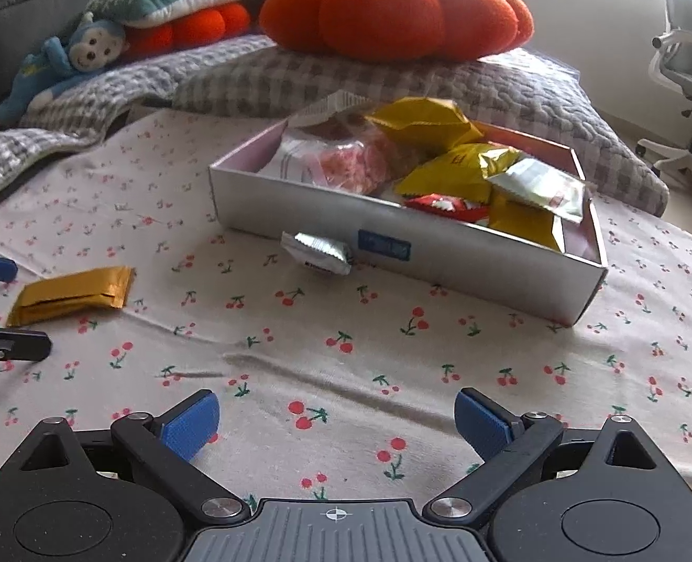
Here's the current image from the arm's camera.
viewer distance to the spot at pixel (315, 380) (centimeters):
17.8
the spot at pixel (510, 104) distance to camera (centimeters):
36.7
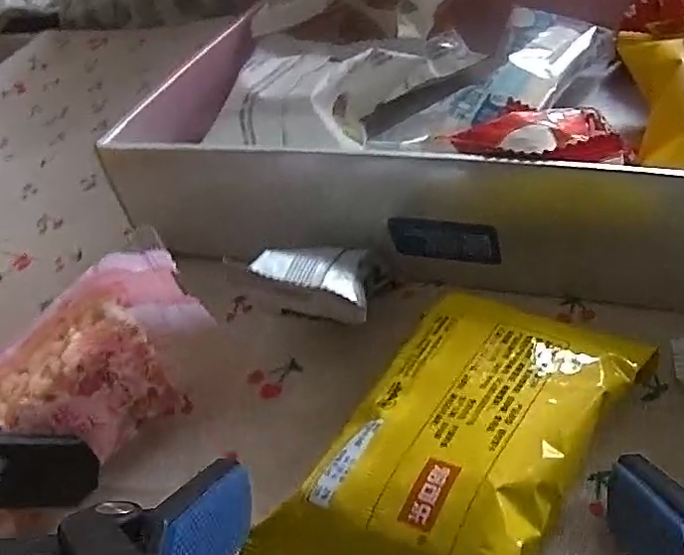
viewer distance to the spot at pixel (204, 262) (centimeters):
26.4
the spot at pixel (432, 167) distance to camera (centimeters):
19.2
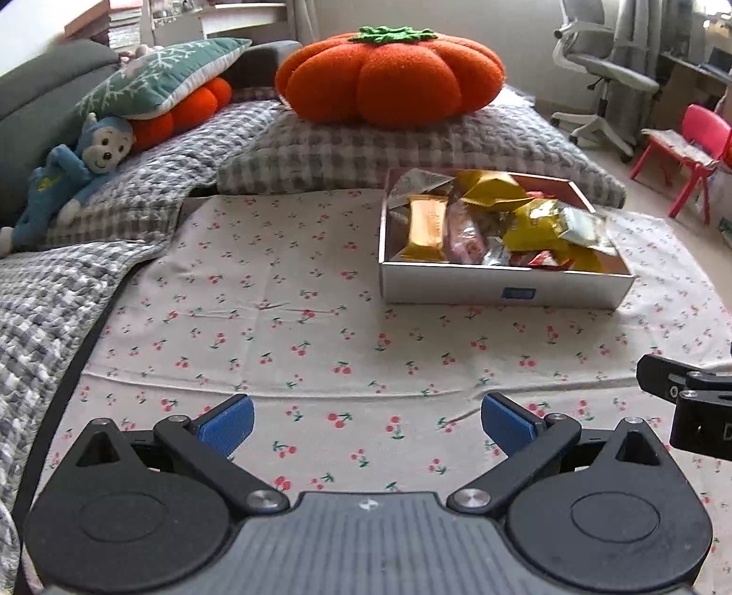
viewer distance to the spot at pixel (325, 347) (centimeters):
29.9
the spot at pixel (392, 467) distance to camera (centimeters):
22.1
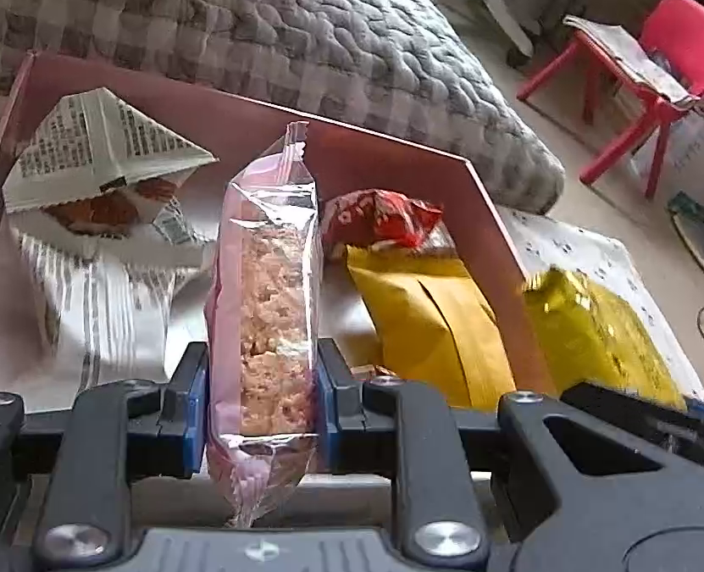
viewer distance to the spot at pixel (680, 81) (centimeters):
145.6
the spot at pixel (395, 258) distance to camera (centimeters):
30.2
